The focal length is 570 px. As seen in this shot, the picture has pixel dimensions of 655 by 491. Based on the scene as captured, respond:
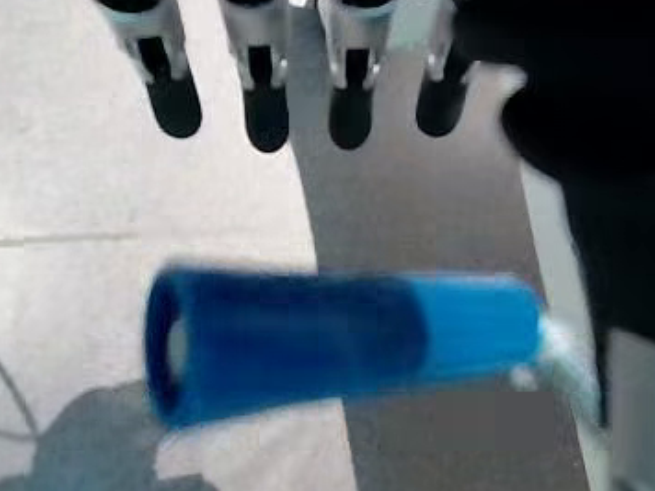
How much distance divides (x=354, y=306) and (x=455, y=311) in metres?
0.041

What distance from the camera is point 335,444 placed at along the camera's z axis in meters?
0.488

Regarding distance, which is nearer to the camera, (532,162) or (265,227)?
(532,162)

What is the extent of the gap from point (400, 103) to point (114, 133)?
0.904 feet

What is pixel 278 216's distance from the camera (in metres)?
0.516

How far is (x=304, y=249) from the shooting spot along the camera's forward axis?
1.719 ft

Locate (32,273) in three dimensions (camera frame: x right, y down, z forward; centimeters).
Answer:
(-20.0, 2.0, 39.7)

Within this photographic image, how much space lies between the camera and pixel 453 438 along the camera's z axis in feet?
1.842

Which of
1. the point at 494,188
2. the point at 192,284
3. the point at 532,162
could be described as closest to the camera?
the point at 532,162

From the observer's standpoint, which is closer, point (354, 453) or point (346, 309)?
point (346, 309)

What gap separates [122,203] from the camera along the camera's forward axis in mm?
444

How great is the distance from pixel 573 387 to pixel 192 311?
0.508 ft

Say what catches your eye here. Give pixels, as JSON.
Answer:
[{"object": "blue handle", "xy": [337, 344]}]

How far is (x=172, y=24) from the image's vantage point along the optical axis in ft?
0.381

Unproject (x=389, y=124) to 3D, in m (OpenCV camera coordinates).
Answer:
(0.060, -0.114, 0.580)

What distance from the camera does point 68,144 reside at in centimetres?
43.3

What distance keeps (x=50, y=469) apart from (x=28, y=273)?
0.438ft

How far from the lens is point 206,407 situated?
131mm
